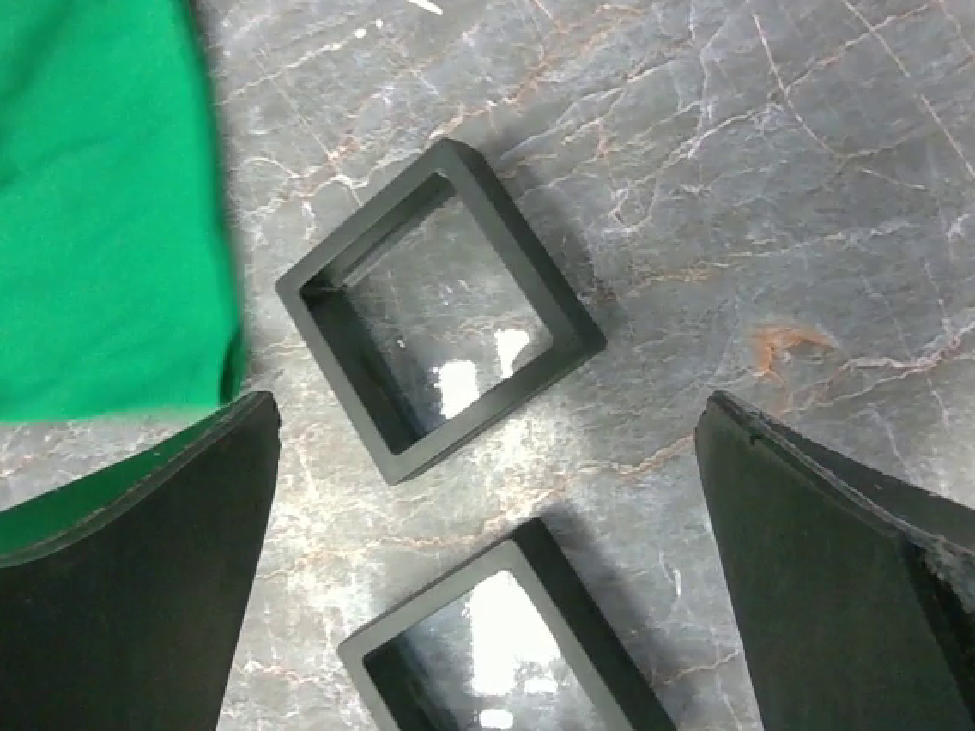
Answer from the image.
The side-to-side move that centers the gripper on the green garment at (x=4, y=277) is 0.19 m to the left.
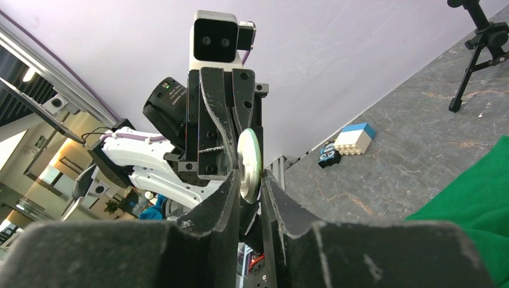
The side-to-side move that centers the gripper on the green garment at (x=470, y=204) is 0.26 m to the right.
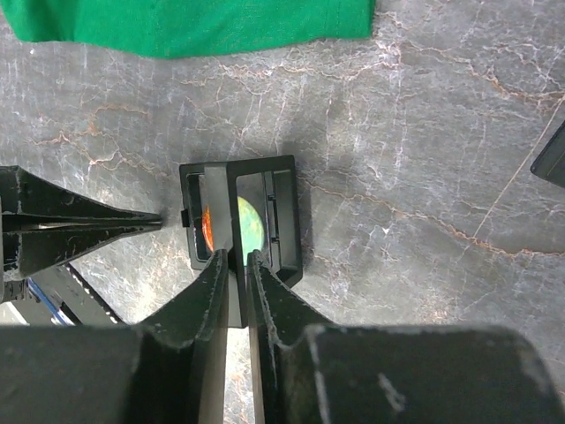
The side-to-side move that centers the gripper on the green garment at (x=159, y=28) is 0.05 m to the left.
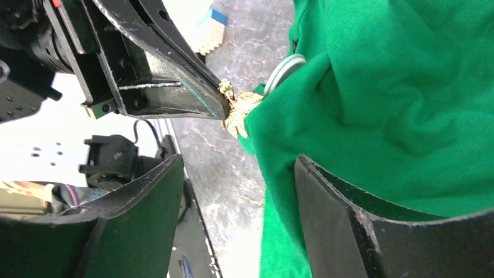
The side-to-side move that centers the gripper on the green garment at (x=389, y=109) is 0.11 m to the right.
